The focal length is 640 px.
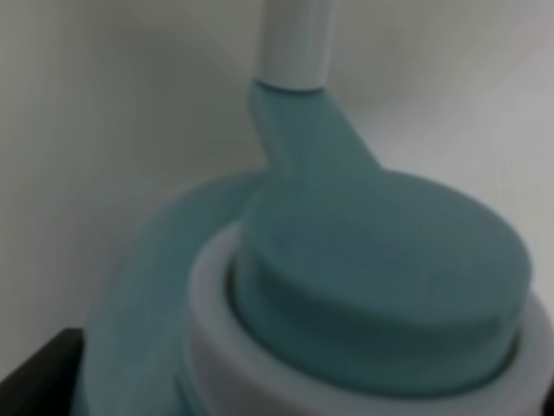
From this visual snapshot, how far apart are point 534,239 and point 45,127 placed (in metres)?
0.141

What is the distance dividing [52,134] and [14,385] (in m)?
0.108

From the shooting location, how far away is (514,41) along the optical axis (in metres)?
0.167

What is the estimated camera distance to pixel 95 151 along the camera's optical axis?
18.7cm

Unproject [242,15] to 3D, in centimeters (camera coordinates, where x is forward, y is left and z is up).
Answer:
(17.0, 0.9, 5.1)

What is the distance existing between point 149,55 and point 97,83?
0.017 metres

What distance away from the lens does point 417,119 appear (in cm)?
17.3

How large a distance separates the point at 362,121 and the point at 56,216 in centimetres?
9.4

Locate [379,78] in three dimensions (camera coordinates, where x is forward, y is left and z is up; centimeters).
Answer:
(17.2, -2.7, 3.4)

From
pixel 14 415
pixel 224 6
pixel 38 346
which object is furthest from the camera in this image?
pixel 38 346

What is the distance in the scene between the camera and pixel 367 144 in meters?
0.176

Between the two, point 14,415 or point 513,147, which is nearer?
point 14,415

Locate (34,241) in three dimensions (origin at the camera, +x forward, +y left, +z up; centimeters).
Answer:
(19.5, 7.3, -1.0)

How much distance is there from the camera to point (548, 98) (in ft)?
0.554

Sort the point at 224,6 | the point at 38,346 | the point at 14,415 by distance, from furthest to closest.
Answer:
1. the point at 38,346
2. the point at 224,6
3. the point at 14,415

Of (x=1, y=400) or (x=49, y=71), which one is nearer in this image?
(x=1, y=400)

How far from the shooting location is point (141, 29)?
6.97 inches

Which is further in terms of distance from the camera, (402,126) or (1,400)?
(402,126)

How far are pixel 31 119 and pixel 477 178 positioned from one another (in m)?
0.127

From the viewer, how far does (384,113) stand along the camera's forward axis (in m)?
0.173

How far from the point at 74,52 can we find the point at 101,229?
0.051m

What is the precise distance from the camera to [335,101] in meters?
0.174

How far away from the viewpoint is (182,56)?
0.581ft
